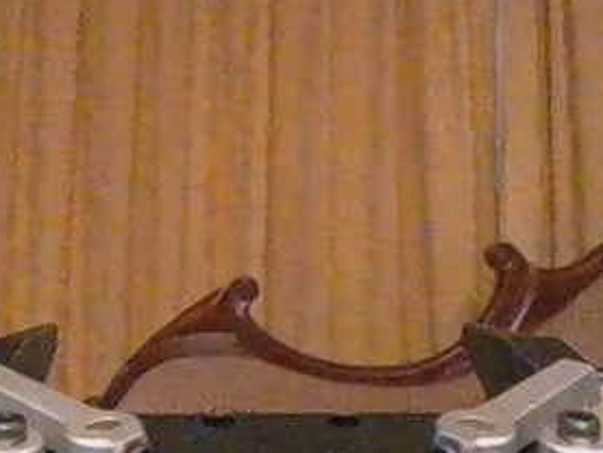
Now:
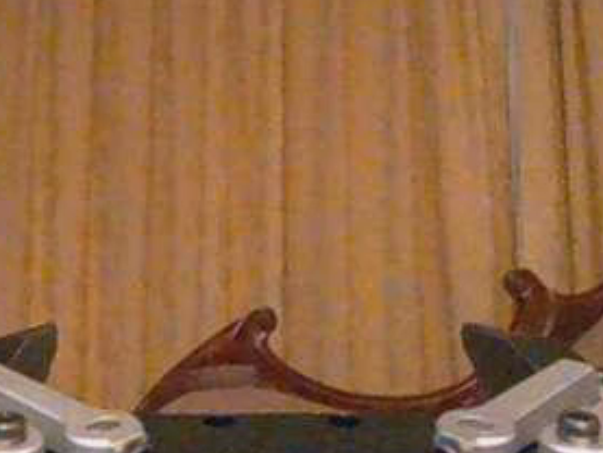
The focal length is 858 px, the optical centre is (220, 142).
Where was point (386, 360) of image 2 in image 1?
[367, 329]
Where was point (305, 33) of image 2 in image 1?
[294, 4]
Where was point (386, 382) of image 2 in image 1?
[367, 351]
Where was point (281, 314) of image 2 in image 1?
[263, 283]
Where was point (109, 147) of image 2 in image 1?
[94, 114]
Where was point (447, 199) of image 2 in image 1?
[431, 173]
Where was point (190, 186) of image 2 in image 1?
[175, 155]
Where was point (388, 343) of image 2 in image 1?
[369, 314]
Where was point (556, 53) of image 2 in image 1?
[543, 29]
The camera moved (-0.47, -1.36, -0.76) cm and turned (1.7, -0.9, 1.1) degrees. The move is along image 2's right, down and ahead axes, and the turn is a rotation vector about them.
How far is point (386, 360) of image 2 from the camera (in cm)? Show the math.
Same point in image 1: (367, 329)
Lens distortion: small
Without the rotation = (367, 329) rotated by (-1.7, 0.9, -1.1) degrees = (386, 353)
Shift in y = 353 - 360 = -7 px, too small to triangulate
Depth by eye ≈ 233.4 cm
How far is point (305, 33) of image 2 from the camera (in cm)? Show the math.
Same point in image 1: (294, 4)
Lens distortion: small
Without the rotation = (294, 4) rotated by (-1.7, 0.9, -1.1) degrees = (305, 28)
Shift in y = 28 - 33 = -5 px, too small to triangulate
Depth by eye ≈ 240.7 cm
